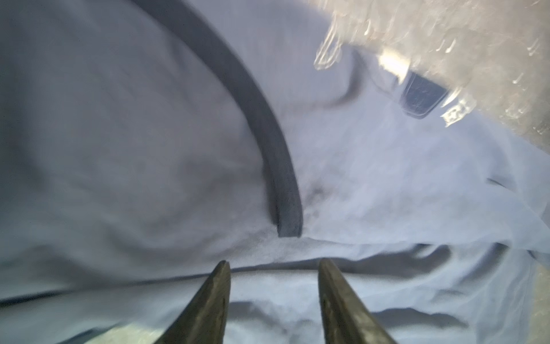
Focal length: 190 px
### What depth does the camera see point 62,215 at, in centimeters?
The camera is 11.0 centimeters from point 62,215.

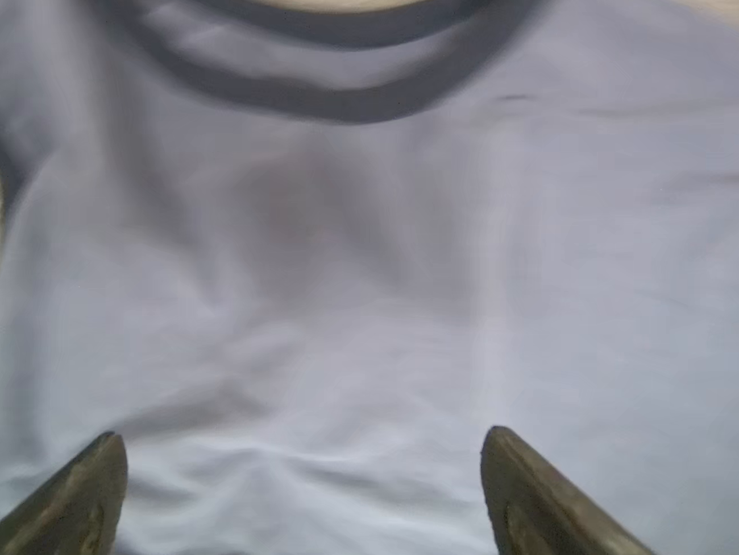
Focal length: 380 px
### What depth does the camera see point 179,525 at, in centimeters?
The camera is 16.9 centimeters from point 179,525.

